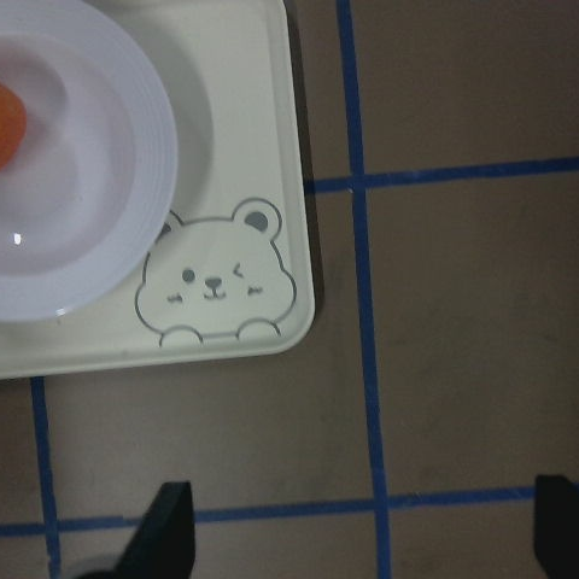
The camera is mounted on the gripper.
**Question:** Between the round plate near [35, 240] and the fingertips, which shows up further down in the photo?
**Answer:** the fingertips

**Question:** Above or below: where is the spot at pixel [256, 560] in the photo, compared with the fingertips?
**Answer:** below

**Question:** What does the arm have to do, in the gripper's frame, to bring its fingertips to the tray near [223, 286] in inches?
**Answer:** 3.2 to the left, then 1.3 up, then 9.9 forward

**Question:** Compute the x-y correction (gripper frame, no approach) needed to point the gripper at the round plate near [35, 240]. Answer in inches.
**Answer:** 8.5 to the left, then 2.6 up

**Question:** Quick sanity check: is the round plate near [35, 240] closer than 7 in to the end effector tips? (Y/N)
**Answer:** N

